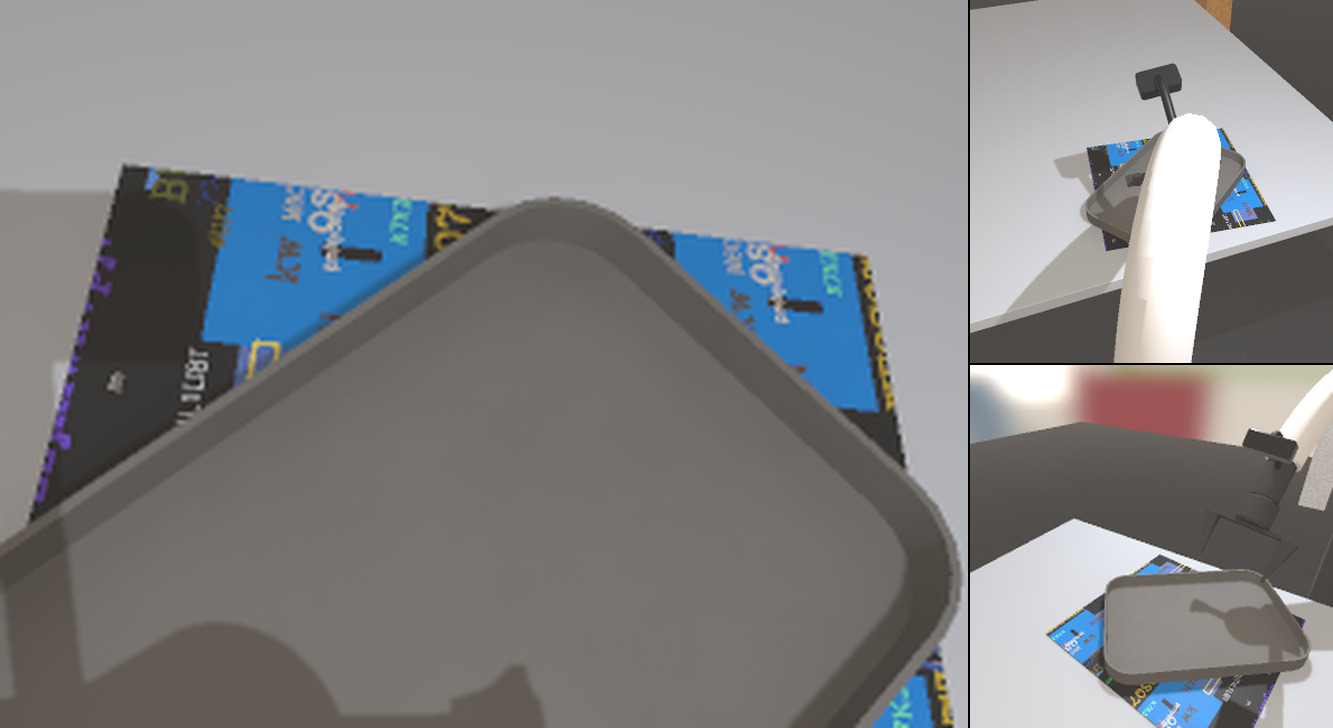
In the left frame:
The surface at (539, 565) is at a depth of 286 mm.
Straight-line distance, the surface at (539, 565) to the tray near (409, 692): 63 mm.
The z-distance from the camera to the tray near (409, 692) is 257 mm.
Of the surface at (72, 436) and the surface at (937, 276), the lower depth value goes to the surface at (72, 436).
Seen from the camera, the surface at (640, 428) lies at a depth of 321 mm.
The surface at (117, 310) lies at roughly 315 mm from the camera.
